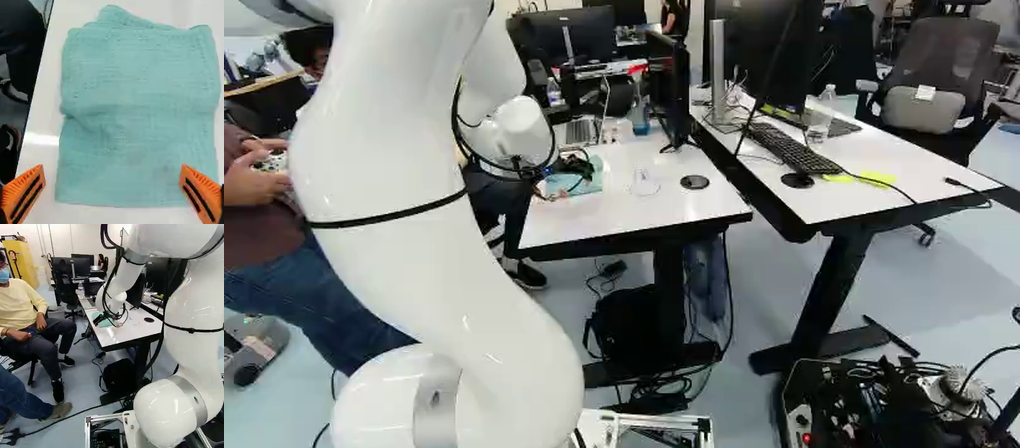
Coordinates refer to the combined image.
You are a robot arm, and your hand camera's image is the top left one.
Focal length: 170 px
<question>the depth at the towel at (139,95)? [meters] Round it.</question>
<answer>0.19 m</answer>
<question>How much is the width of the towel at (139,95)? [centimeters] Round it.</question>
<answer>18 cm</answer>
